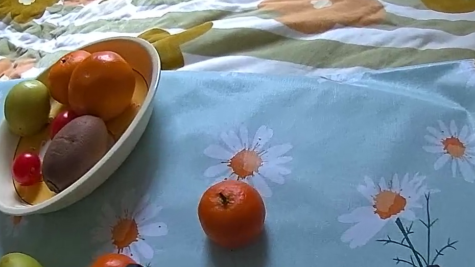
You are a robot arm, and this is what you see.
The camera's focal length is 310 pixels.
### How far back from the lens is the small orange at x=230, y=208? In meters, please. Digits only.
0.166

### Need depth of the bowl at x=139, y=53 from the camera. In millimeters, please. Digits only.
253

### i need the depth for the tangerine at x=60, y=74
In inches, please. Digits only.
8.8

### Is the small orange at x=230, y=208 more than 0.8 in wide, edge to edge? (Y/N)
Y

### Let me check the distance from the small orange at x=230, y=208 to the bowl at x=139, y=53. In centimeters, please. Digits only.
18.9

